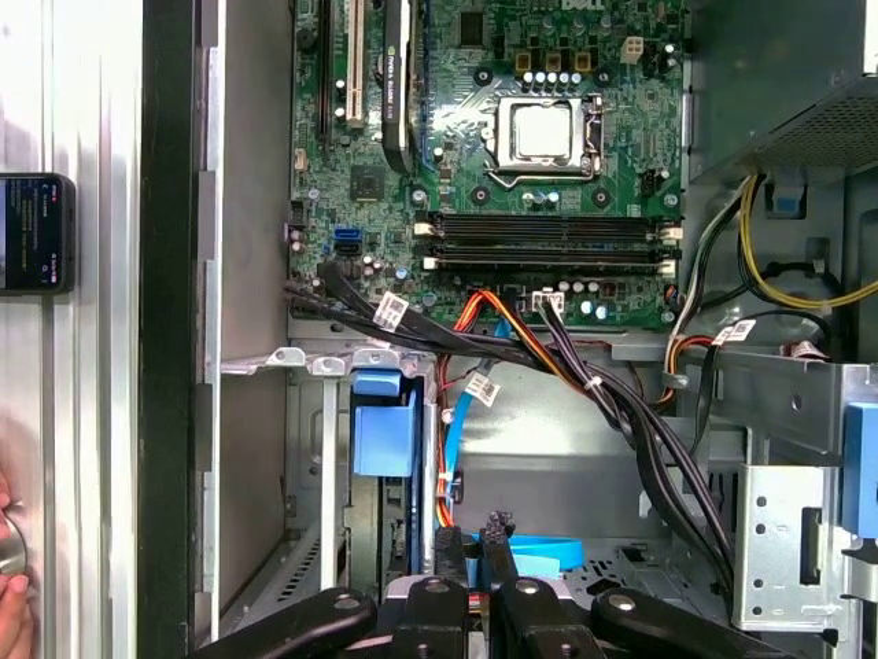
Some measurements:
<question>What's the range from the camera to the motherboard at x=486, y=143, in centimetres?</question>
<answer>approximately 34 centimetres</answer>
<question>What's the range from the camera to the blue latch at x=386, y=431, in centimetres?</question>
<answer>approximately 20 centimetres</answer>
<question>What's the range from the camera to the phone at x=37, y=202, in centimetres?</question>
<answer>approximately 35 centimetres</answer>
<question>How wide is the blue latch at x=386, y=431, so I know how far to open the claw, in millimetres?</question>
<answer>approximately 23 millimetres</answer>
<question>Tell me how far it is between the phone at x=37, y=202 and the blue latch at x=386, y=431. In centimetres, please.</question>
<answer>approximately 31 centimetres</answer>
